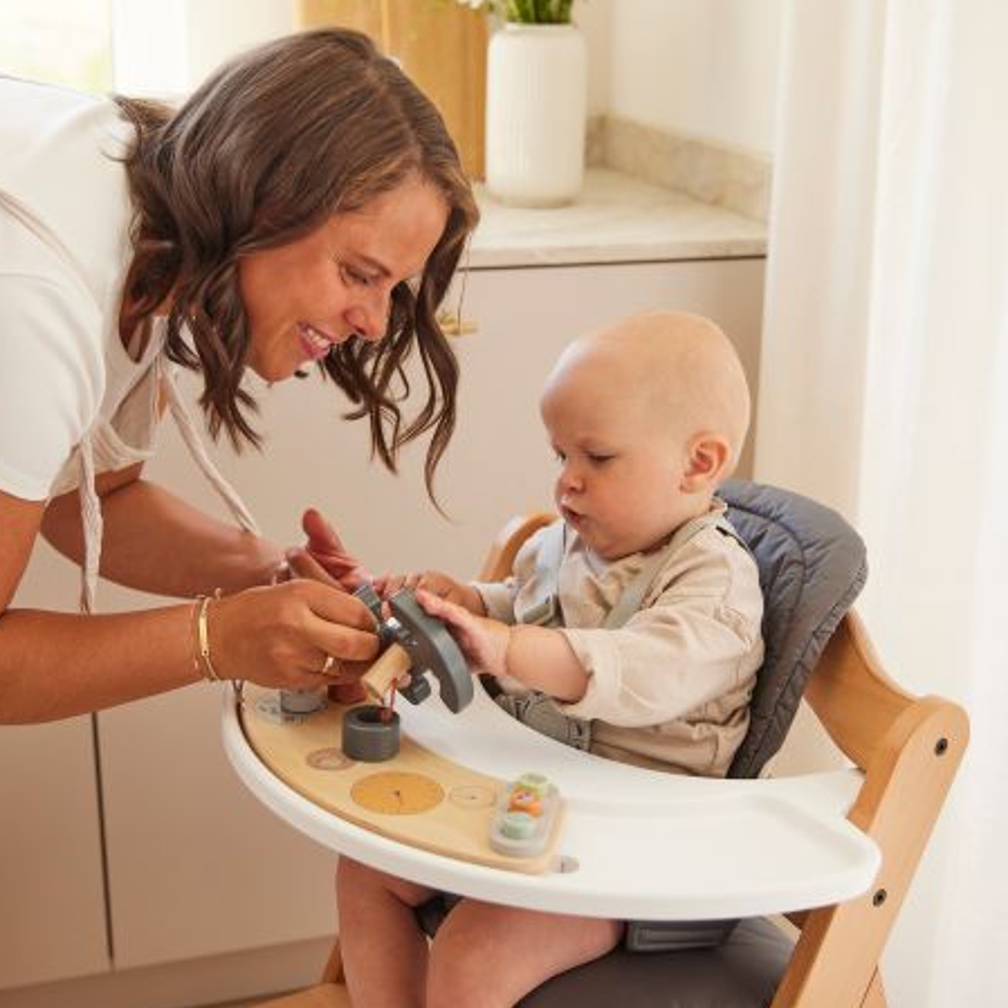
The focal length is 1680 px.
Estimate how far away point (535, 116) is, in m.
2.277
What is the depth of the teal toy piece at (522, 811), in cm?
120.5
